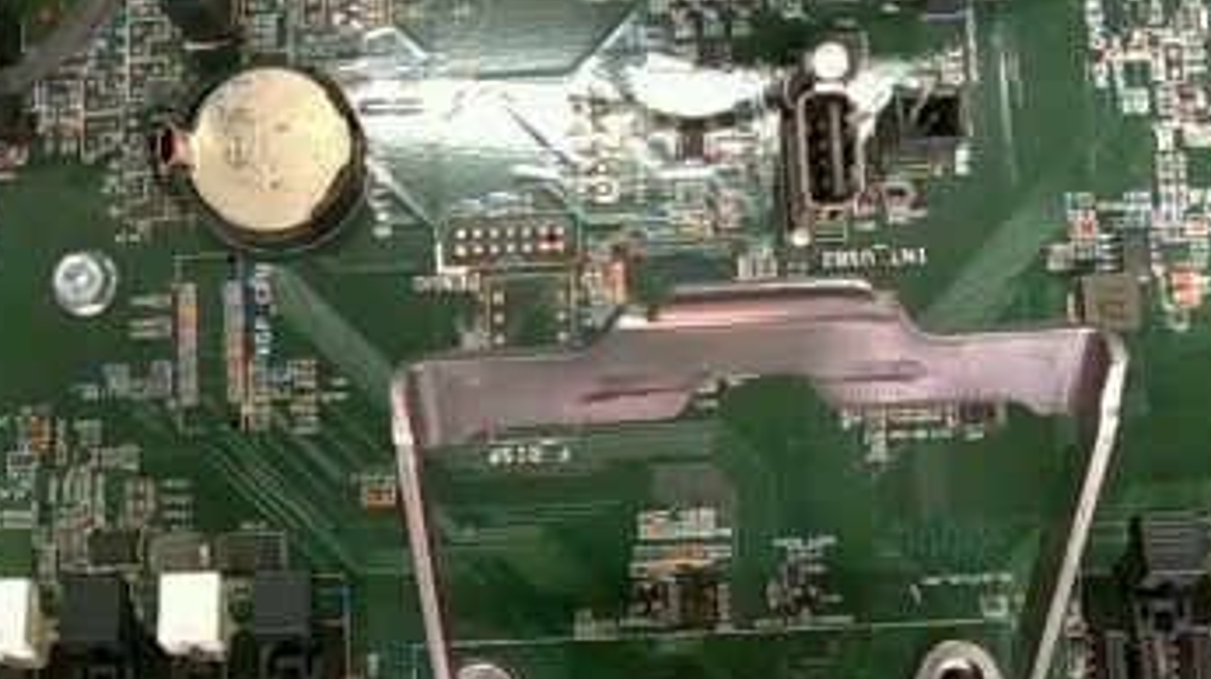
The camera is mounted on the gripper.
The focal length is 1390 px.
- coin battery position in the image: [274, 148]
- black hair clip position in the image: black hair clip not visible
